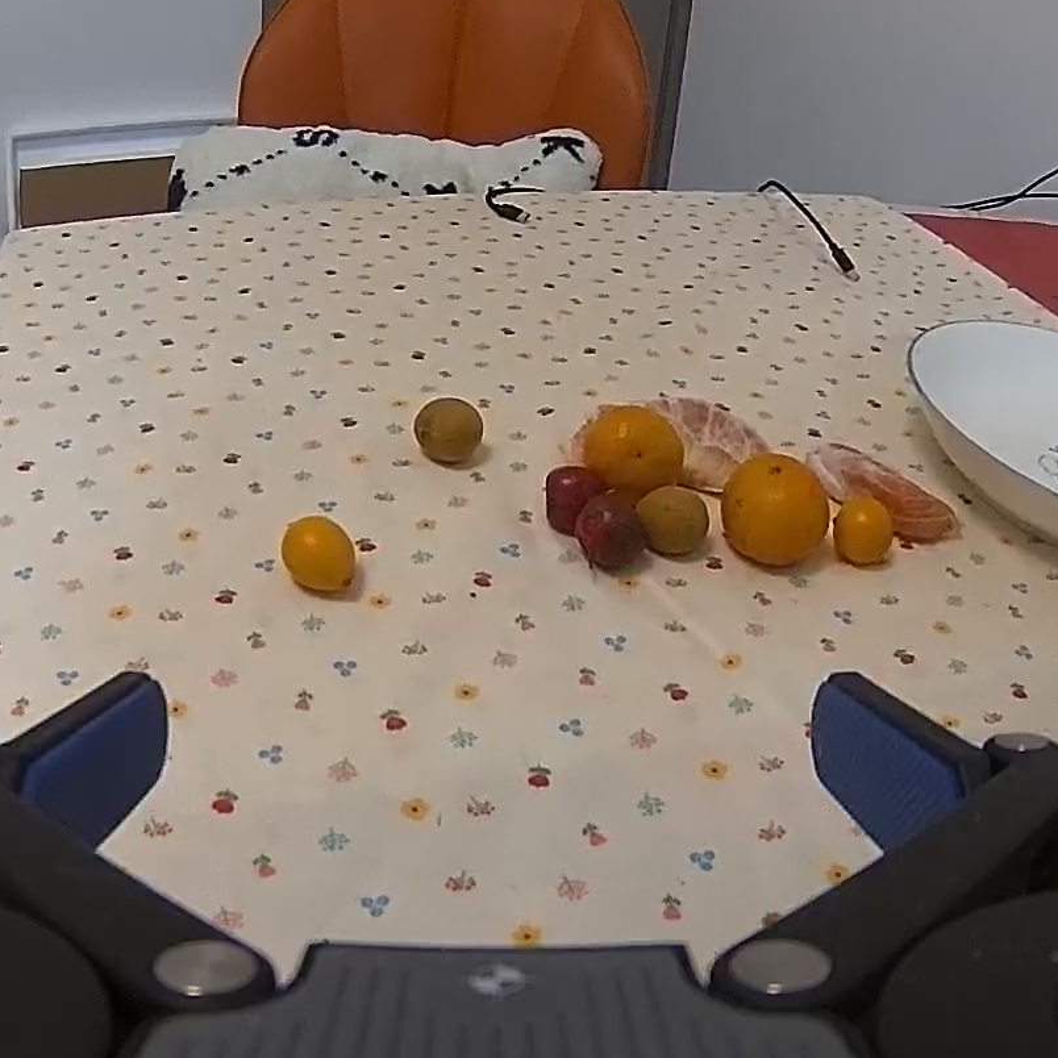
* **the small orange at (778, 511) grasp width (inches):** 1.7
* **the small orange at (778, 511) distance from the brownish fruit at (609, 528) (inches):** 2.5
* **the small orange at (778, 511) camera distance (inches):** 13.8
